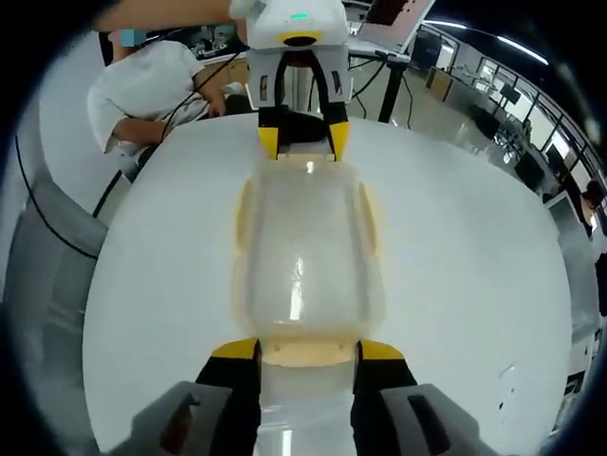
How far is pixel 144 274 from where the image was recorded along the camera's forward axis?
0.172 meters

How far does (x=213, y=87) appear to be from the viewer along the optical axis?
1.681ft

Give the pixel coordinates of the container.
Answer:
(302, 242)

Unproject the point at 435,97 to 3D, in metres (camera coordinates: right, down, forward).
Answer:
(2.593, -2.890, 2.512)

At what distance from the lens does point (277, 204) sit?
7.59 inches

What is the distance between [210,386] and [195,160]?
0.301m

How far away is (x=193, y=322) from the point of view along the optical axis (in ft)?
0.508

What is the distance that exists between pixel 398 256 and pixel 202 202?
23.3cm

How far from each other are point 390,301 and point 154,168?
0.395 metres

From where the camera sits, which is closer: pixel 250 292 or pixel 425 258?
pixel 250 292

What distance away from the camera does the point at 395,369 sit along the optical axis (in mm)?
79

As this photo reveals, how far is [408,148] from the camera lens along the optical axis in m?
0.287

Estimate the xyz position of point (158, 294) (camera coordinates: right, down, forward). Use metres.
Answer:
(-0.153, 0.054, 0.163)

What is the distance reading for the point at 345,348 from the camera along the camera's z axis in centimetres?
11.7

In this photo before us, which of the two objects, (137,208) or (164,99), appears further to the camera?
(164,99)

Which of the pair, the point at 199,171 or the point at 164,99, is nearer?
the point at 199,171

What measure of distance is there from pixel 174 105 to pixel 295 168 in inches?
24.59

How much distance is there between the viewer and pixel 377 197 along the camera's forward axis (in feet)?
0.747
